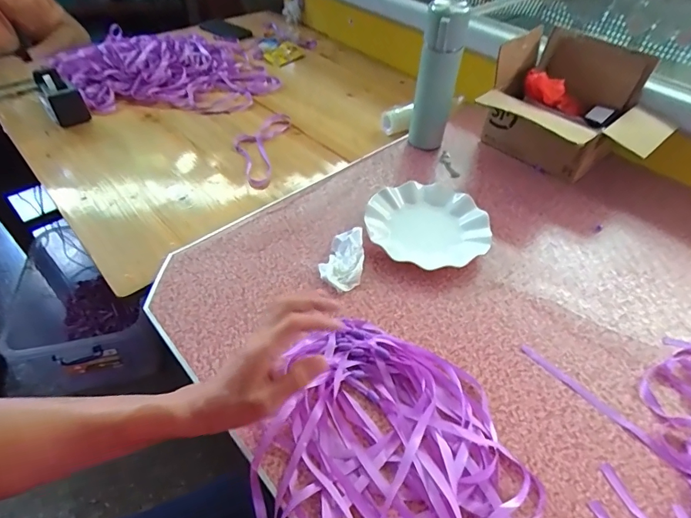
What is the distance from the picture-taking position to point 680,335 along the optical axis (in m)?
0.52

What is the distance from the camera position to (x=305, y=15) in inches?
45.65

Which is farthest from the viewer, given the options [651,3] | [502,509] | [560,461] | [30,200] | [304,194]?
[651,3]

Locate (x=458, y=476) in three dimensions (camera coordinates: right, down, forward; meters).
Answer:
(0.107, 0.207, 0.394)

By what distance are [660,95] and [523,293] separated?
44.4 cm

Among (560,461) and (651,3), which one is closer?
(560,461)

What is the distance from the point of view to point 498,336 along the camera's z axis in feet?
1.70

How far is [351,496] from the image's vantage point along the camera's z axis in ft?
1.27

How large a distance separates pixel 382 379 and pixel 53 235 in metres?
1.29

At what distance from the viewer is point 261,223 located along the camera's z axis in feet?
2.11

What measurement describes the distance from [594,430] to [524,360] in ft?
0.32

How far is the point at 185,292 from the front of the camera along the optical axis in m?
0.55

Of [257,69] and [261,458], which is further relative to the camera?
[257,69]

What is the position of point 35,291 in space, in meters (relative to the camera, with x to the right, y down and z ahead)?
(-1.036, 0.107, 1.384)

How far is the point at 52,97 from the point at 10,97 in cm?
18.1

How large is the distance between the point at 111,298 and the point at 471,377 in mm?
1161

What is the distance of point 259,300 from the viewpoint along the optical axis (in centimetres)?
55.0

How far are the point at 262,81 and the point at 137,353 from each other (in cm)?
76.1

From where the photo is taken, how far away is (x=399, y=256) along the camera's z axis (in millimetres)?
582

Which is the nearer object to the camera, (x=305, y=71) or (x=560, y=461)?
(x=560, y=461)

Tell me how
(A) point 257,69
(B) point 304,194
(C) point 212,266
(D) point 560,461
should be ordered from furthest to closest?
(A) point 257,69 > (B) point 304,194 > (C) point 212,266 > (D) point 560,461

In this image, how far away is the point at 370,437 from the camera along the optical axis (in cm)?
42.7

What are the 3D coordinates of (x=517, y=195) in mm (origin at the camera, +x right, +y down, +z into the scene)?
(297, -110, 712)
